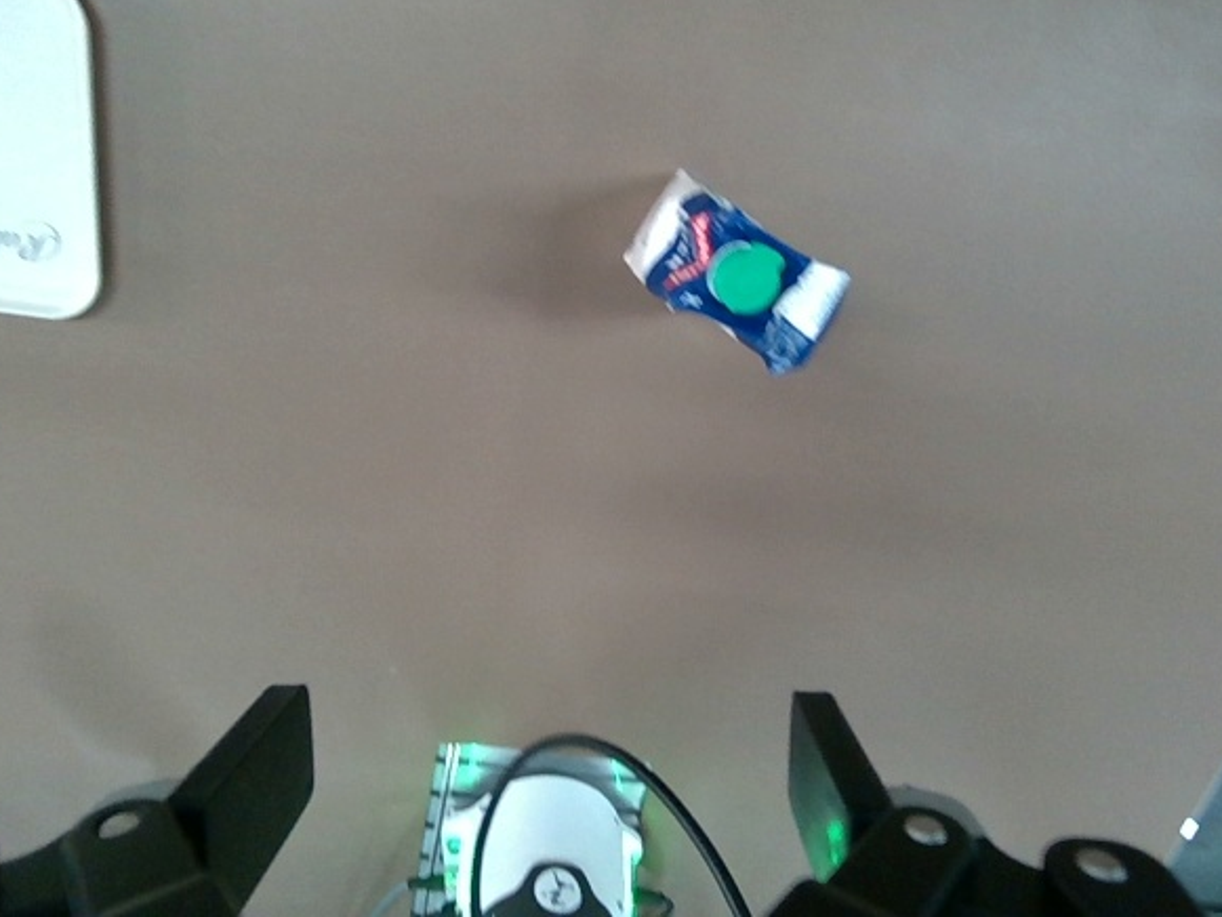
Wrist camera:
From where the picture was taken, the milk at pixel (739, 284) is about 40.2 cm away.
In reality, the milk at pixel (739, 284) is 5.0 cm wide.
